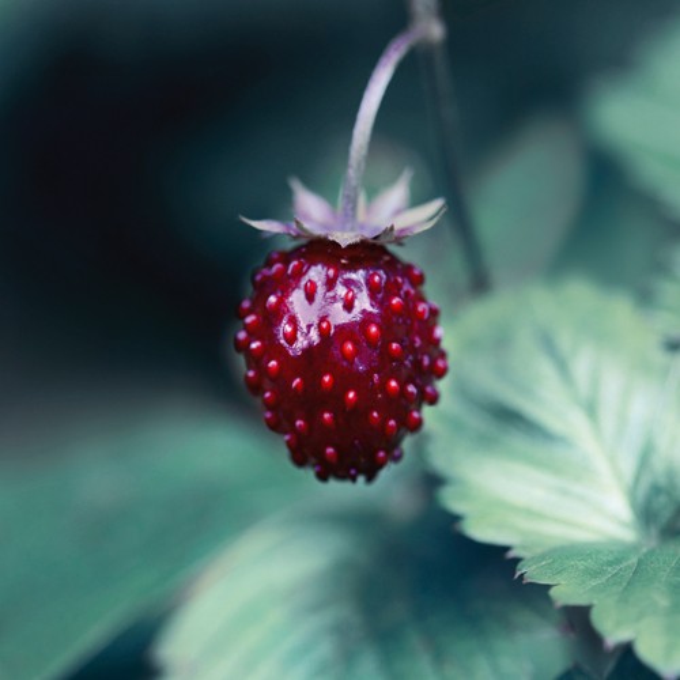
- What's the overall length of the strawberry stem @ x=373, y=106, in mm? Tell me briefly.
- Best guess, 13 mm.
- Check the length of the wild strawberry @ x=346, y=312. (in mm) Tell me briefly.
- close to 27 mm
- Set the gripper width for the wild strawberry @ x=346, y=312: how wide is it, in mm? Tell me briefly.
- Close to 11 mm.
